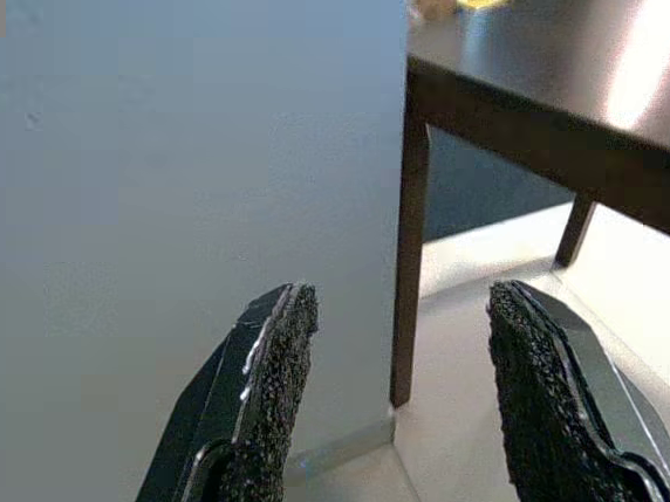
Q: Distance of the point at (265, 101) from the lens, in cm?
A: 43.5
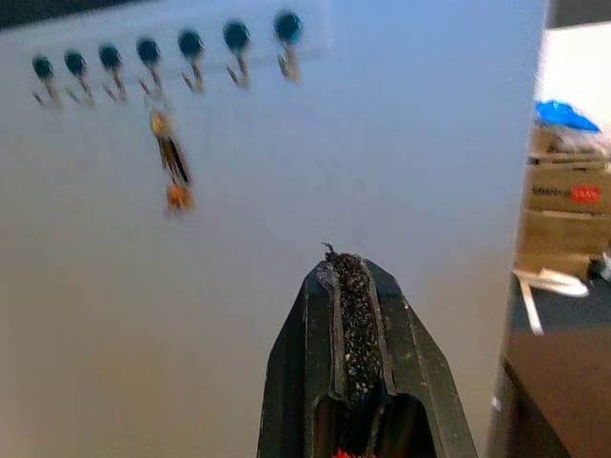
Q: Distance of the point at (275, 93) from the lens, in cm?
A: 28.1
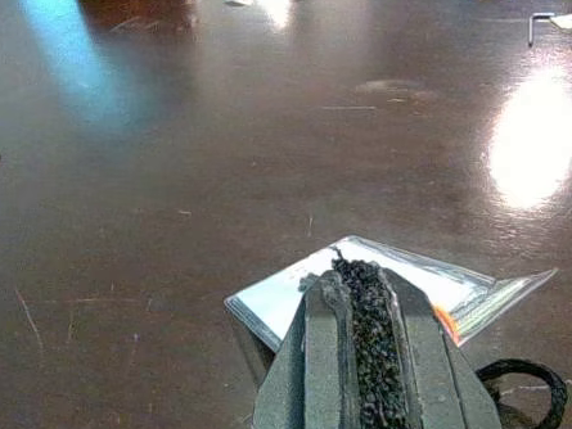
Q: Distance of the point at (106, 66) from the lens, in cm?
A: 40.5
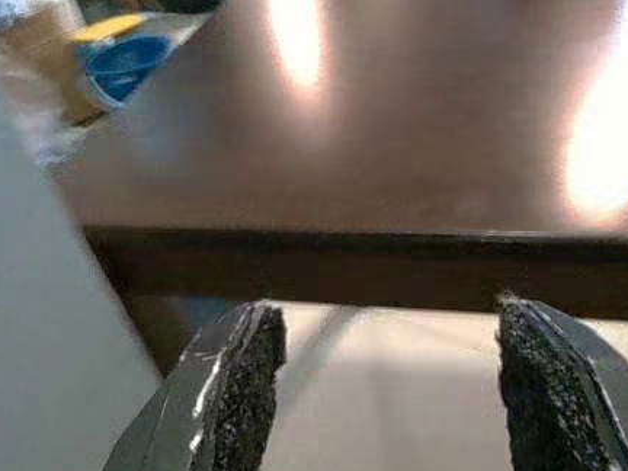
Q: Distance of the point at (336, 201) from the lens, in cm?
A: 33.9
